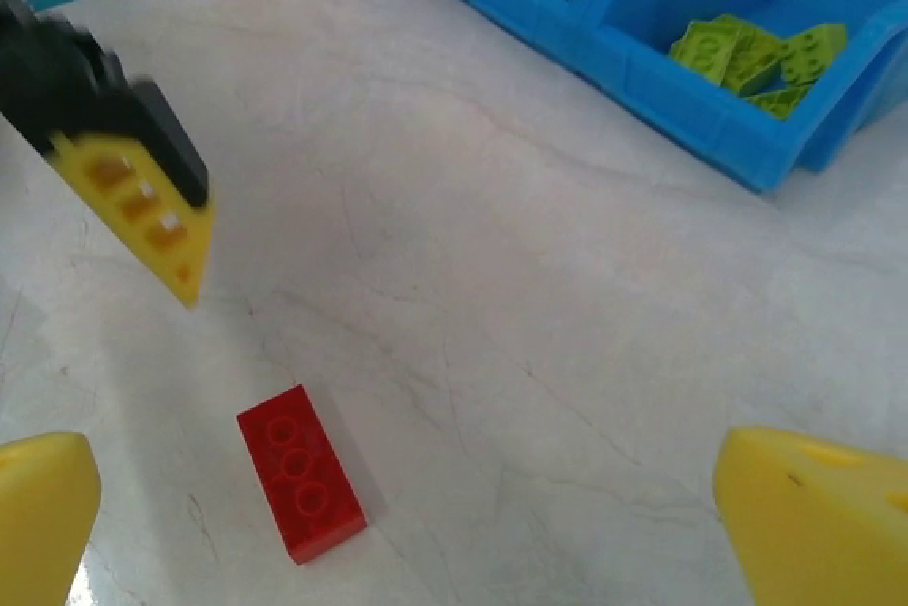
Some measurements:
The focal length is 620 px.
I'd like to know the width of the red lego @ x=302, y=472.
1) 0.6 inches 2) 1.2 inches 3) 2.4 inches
2
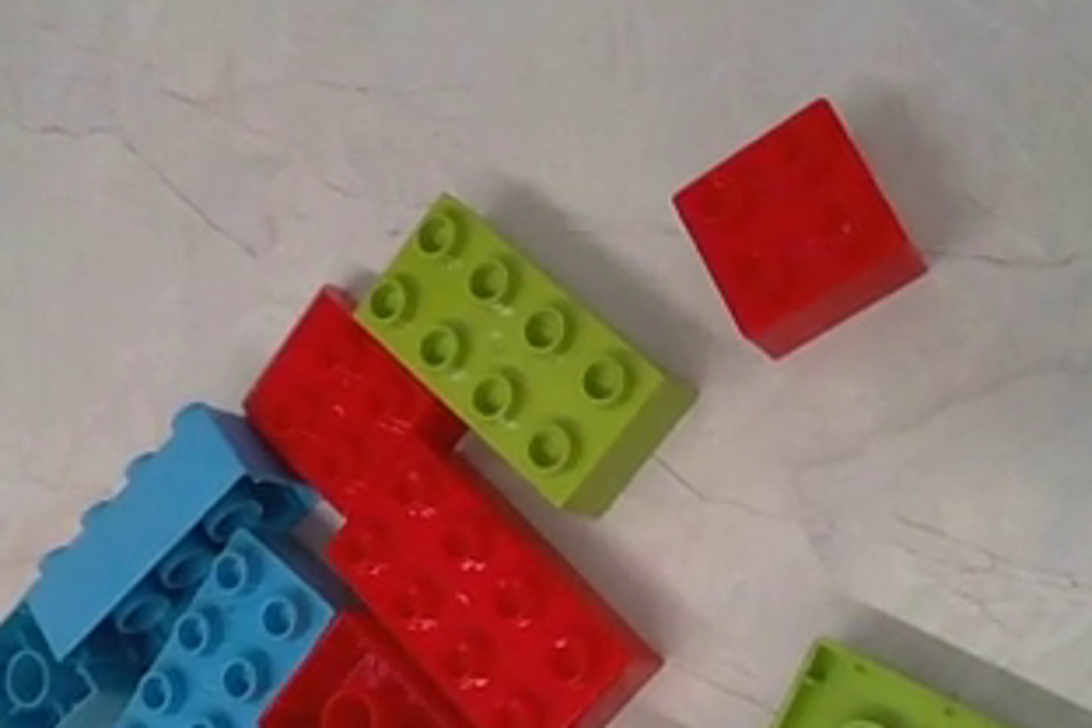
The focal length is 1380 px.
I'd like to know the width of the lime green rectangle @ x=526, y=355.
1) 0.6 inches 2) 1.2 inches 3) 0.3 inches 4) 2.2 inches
2
